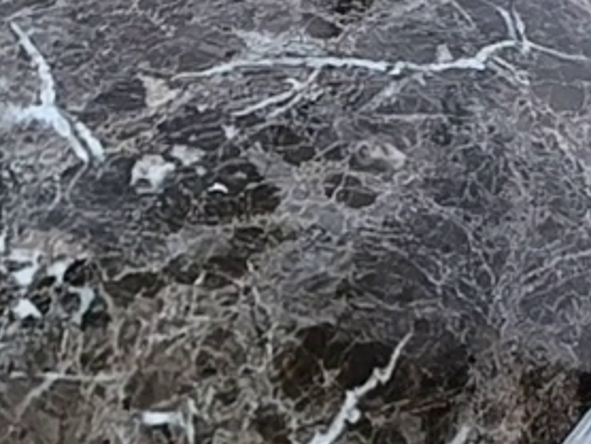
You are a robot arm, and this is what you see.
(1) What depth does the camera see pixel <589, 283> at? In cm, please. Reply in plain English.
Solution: The range from the camera to pixel <589, 283> is 27.8 cm.
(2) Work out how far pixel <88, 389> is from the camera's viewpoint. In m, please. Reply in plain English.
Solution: Pixel <88, 389> sits 0.189 m from the camera.
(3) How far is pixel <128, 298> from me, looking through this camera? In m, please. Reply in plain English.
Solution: Measured from the camera, pixel <128, 298> is 0.208 m away.
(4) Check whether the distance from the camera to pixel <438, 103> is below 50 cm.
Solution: Yes.
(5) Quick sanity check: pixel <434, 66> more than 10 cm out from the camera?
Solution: Yes.
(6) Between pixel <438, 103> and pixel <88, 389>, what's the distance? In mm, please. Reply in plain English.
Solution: The 3D distance between pixel <438, 103> and pixel <88, 389> comes to 189 mm.
